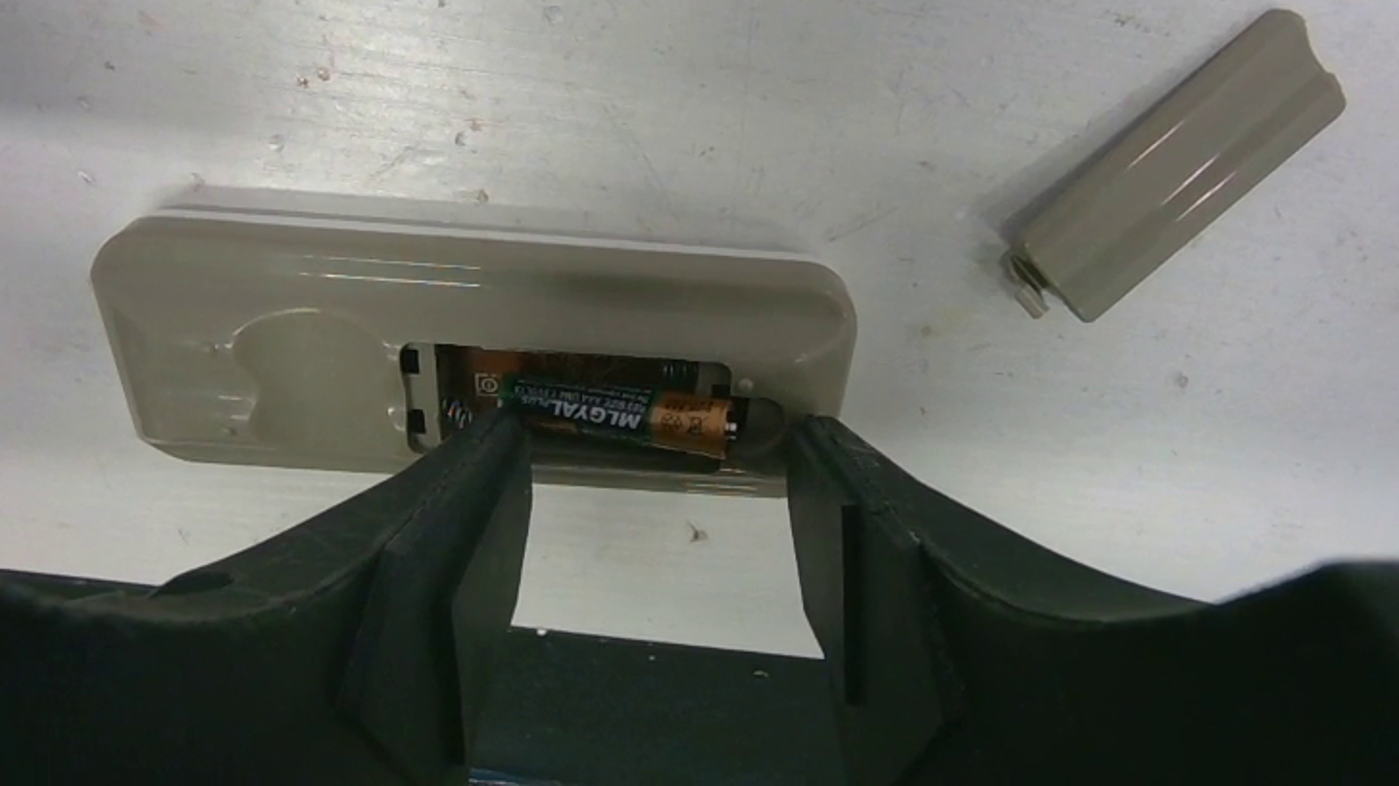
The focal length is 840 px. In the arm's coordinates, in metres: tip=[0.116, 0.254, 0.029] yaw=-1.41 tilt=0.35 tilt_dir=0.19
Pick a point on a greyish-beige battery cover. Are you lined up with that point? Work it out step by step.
Greyish-beige battery cover: at (1248, 108)
Spot straight below the gripper: (657, 425)
Gap right in the image ≈ 0.098 m
Gap up in the image ≈ 0.053 m
Image right, in the arm's axes = (cos(yaw), sin(yaw)) = (cos(-1.41), sin(-1.41)) = (0.160, -0.987)
Image up, in the arm's axes = (-sin(yaw), cos(yaw)) = (0.987, 0.160)
Move = gap right * image right + gap up * image up = 0.098 * (0.160, -0.987) + 0.053 * (0.987, 0.160) = (0.068, -0.088) m
Goal = tip + move = (0.116, 0.254) + (0.068, -0.088) = (0.184, 0.166) m
Distance to move = sqrt(0.068^2 + (-0.088)^2) = 0.111 m
Lined up (within 0.02 m)? 0.111 >= 0.02, so no
